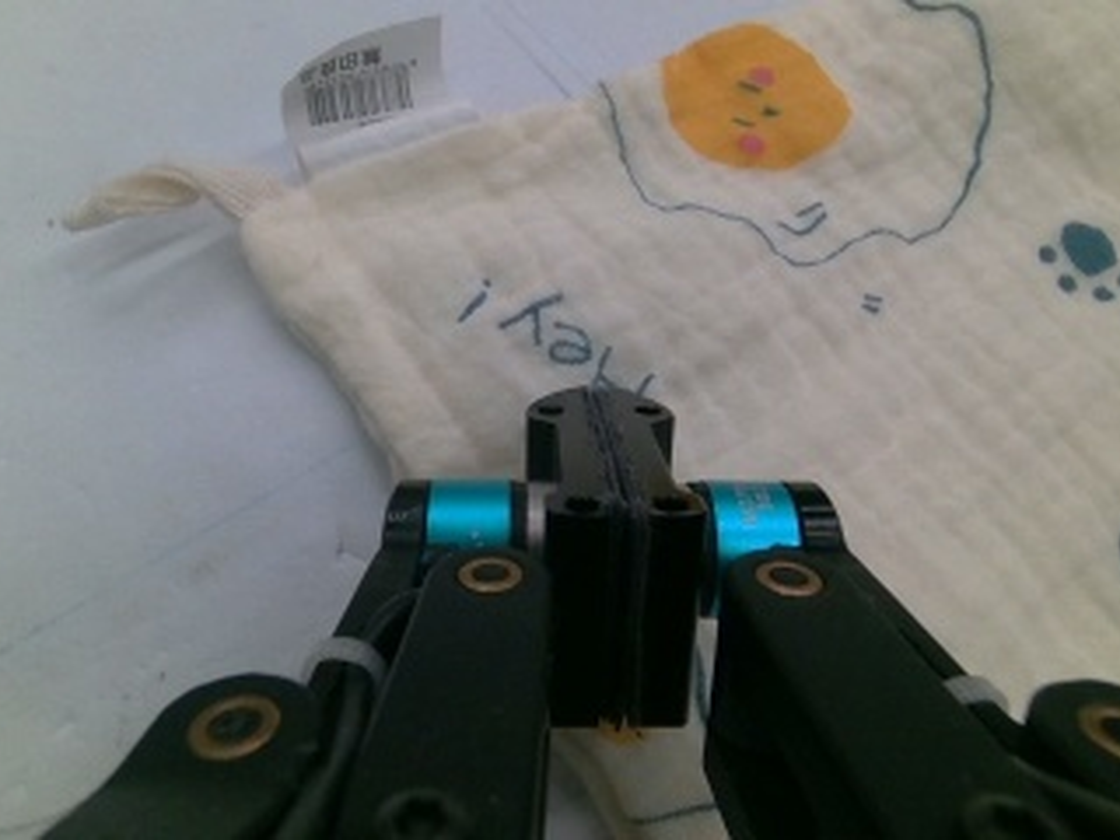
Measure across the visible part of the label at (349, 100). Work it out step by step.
Actual size ≈ 2.9 cm
Endpoints: (285, 122), (442, 70)
Size in pixels = √((442 − 285)² + (122 − 70)²) = 165 px
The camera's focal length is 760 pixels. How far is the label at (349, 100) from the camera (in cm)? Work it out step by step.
Distance from the camera = focal length × actual size / size in pixels = 760 × 2.9 / 165 = 13.4 cm
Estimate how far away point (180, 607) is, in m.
0.10
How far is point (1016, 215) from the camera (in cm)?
14.0
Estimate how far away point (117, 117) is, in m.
0.14
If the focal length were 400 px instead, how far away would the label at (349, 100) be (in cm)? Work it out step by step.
Distance from the camera = focal length × actual size / size in pixels = 400 × 2.9 / 165 = 7.0 cm
